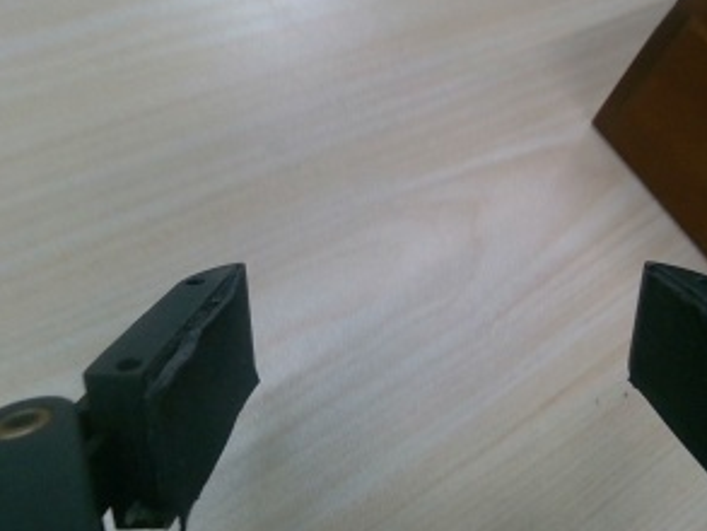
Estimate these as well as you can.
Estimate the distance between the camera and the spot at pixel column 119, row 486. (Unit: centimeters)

Approx. 6.5 centimeters.

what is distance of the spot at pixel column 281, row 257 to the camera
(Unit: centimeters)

Approx. 15.8 centimeters.

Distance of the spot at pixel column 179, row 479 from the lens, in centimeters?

Approx. 6.9 centimeters.

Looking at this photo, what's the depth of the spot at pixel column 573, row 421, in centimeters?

Approx. 14.3 centimeters.

